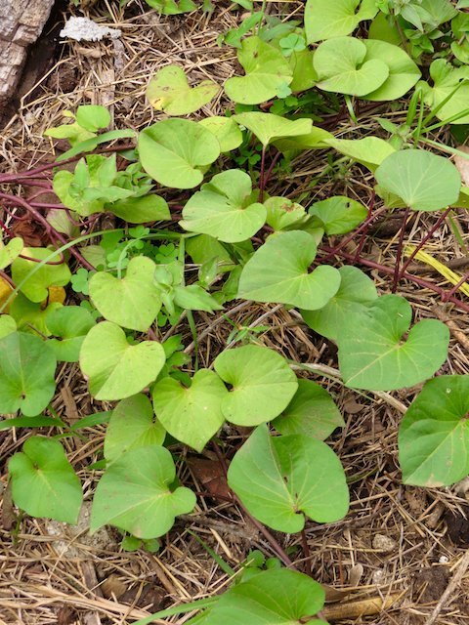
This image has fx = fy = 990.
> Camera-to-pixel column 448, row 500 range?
Roughly 82.3 centimetres.
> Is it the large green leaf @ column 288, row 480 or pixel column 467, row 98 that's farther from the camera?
Pixel column 467, row 98.
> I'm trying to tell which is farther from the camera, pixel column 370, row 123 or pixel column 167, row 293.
Pixel column 370, row 123.
